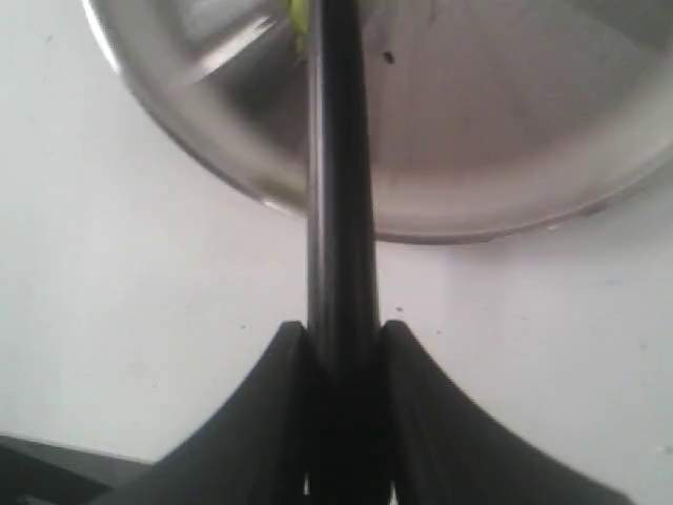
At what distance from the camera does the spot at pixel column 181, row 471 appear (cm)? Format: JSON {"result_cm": 6.9}
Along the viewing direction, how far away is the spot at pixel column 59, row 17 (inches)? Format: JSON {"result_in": 8.5}
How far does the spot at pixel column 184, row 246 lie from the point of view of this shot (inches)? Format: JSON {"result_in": 8.1}
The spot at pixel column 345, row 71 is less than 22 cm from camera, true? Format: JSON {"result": true}
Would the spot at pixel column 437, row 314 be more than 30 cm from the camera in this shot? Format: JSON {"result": false}
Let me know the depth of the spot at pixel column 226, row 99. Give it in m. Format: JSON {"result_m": 0.199}
